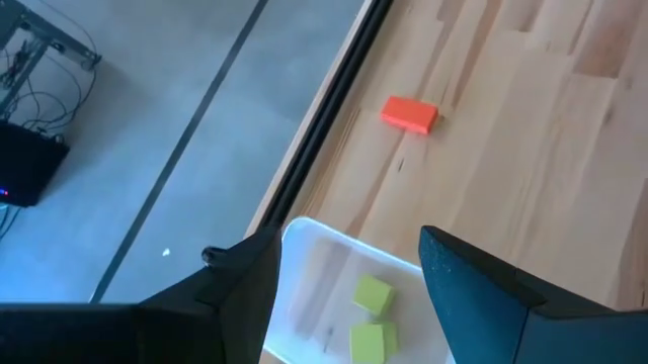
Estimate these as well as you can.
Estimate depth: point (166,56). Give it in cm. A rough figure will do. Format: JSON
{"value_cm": 214}
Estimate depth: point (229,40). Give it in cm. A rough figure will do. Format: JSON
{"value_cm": 196}
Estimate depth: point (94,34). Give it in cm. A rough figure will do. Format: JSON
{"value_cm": 257}
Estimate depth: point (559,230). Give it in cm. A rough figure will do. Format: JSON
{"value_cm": 30}
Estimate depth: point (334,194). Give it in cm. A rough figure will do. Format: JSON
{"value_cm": 40}
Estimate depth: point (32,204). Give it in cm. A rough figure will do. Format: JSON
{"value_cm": 213}
